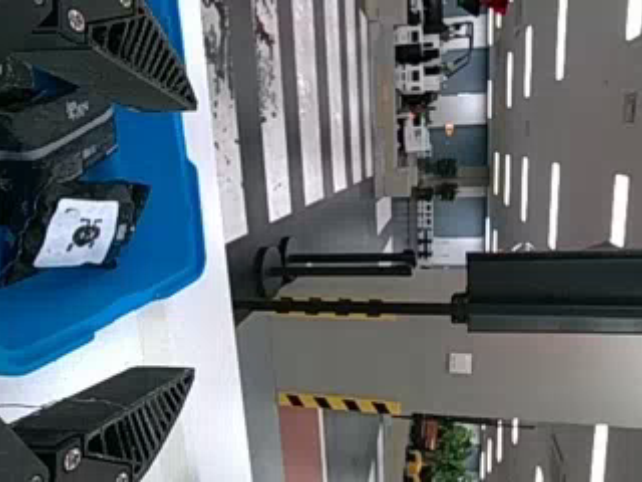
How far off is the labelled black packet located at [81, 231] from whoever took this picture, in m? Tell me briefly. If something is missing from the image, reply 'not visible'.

The labelled black packet located at [81, 231] is at a depth of 0.34 m.

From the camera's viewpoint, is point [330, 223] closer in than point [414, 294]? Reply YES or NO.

NO

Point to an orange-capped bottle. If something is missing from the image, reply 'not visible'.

not visible

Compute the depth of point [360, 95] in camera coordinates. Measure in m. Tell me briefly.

Measured from the camera, point [360, 95] is 5.62 m away.

